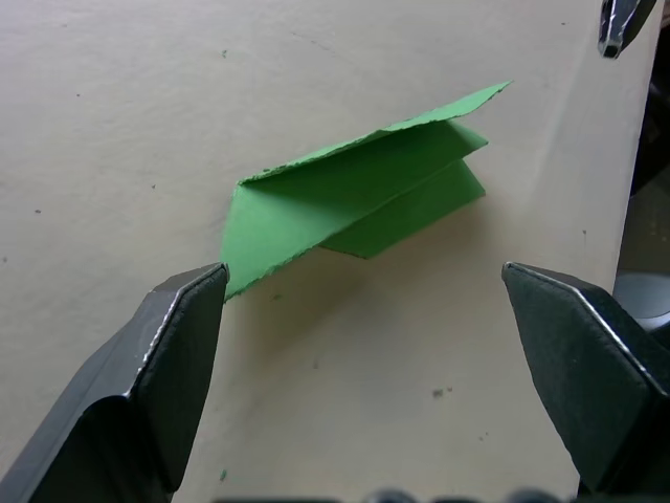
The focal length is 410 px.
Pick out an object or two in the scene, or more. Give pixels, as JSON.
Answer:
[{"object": "folded paper", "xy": [356, 200]}]

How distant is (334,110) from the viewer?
19.9 cm

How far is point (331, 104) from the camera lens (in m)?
0.200

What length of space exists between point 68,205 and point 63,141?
28 millimetres

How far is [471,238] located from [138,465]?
0.523ft

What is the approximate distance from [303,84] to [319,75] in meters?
0.013

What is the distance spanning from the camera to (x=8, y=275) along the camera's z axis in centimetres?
11.9

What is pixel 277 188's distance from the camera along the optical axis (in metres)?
0.139

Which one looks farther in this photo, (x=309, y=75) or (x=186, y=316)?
(x=309, y=75)

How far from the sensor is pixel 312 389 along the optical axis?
0.437 ft

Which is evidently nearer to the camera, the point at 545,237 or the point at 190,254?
the point at 190,254

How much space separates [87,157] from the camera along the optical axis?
0.479 feet

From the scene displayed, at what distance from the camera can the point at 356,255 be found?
0.532 ft

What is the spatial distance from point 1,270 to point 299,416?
98mm

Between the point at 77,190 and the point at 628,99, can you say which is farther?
the point at 628,99

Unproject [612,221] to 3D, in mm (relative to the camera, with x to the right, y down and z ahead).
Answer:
(151, -15, 222)

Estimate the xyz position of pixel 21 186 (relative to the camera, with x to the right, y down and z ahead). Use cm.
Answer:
(-10.3, -2.1, 13.3)

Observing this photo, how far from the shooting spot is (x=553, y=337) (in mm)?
81
